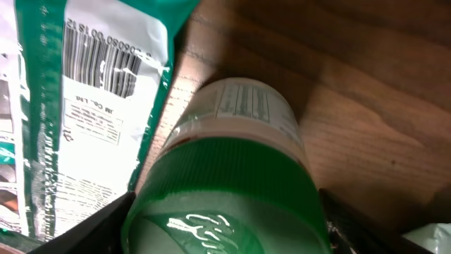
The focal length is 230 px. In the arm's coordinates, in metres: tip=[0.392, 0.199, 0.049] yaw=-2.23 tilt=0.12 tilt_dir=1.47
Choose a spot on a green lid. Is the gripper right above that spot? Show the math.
Green lid: pixel (227, 200)
Spot straight below the gripper: (233, 136)
Gap right in the image ≈ 0.004 m
Gap up in the image ≈ 0.029 m (measured parallel to the ground, though from here the point appears below the landing spot)
Image right, in the arm's axes = (cos(yaw), sin(yaw)) = (cos(-2.23), sin(-2.23)) = (-0.612, -0.790)
Image up, in the arm's axes = (-sin(yaw), cos(yaw)) = (0.790, -0.612)
Move = gap right × image right + gap up × image up = 0.004 × (-0.612, -0.790) + 0.029 × (0.790, -0.612) = (0.020, -0.021) m
Target = tip + move = (0.392, 0.199) + (0.020, -0.021) = (0.412, 0.178) m
Distance to move = √(0.020² + (-0.021)²) = 0.029 m
Lined up (within 0.02 m)? 0.029 ≥ 0.02, so no
